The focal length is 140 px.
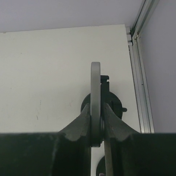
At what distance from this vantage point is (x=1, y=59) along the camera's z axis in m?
0.478

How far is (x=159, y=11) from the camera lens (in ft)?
1.154

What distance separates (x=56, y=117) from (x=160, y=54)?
337 millimetres

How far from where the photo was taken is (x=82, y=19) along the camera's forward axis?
0.454 m

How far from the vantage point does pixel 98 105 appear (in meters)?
0.116

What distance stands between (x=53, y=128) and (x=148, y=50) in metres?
0.371

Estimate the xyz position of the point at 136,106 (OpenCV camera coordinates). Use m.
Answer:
(0.142, 0.056, 0.411)

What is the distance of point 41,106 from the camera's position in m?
0.432

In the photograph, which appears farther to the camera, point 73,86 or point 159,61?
point 73,86

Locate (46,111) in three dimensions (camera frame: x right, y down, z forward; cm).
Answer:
(-12.1, 6.8, 42.8)

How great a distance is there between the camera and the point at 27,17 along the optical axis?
44.2 cm

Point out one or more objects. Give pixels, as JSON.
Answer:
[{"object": "phone stand", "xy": [114, 107]}]

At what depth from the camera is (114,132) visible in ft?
0.251

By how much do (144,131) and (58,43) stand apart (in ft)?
1.274

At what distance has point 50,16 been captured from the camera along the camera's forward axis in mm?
439

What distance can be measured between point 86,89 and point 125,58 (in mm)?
159

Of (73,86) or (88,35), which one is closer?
(73,86)

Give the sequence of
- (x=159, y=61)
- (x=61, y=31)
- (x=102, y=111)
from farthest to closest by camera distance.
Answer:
(x=61, y=31), (x=159, y=61), (x=102, y=111)
